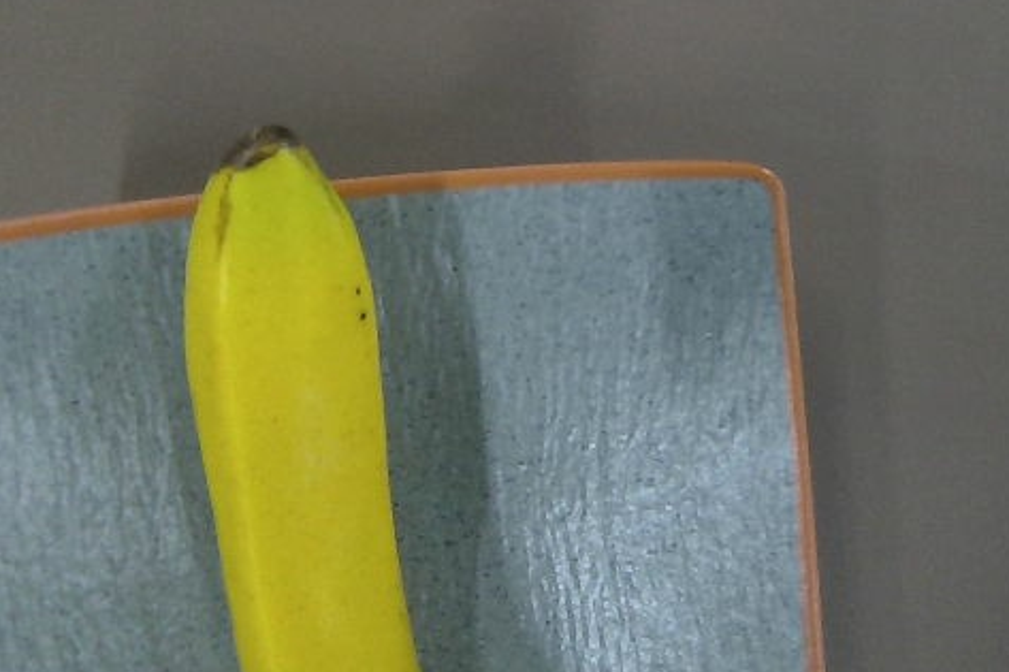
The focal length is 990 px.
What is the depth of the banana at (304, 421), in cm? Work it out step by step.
Real size: about 3.6 cm
Edge pixels: (198, 436), (382, 411)
Apparent size = sqrt((382 - 198)^2 + (436 - 411)^2) = 186 px
Depth = focal length * real size / apparent size = 990 * 3.6 / 186 = 19.2 cm
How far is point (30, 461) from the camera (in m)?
0.209
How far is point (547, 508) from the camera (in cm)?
23.8
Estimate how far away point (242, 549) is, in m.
0.197
